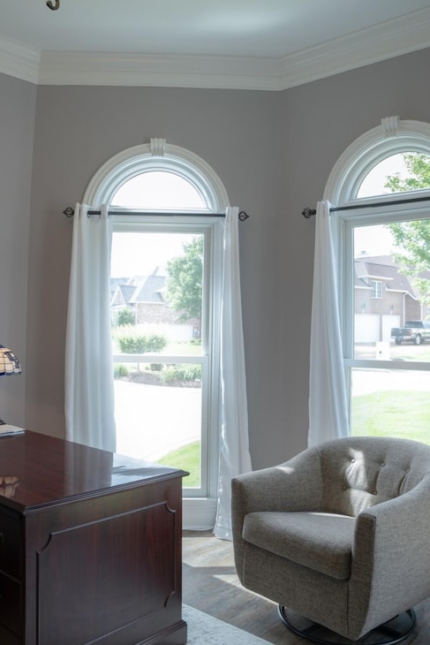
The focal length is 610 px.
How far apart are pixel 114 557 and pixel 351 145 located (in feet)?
8.91

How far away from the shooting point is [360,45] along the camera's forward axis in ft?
12.1

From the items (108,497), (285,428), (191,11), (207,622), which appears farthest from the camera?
(285,428)

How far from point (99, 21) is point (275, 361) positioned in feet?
7.83

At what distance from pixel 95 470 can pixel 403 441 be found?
4.99 ft

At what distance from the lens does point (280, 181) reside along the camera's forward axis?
413 centimetres

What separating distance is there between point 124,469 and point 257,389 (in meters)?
1.69

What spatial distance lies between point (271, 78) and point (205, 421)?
7.78 feet

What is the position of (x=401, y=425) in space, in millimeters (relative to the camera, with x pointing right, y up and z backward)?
(1107, -609, -3643)

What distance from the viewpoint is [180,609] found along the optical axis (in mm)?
2581

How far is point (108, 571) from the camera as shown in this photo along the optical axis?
90.3 inches

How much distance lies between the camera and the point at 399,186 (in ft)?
12.0

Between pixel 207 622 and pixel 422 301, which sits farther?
pixel 422 301

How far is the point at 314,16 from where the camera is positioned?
3.48 meters

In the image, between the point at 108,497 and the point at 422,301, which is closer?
the point at 108,497

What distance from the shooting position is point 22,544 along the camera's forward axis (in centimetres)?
205

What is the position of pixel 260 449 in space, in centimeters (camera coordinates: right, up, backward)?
(30, -83, -410)

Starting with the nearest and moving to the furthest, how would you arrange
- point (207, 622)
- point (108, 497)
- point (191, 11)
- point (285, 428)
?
point (108, 497) < point (207, 622) < point (191, 11) < point (285, 428)

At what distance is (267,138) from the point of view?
13.5 ft

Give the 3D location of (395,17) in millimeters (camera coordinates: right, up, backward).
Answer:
(1050, 1777, -3450)

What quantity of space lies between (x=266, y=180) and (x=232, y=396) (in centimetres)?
146

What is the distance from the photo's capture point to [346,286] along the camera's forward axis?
389 cm
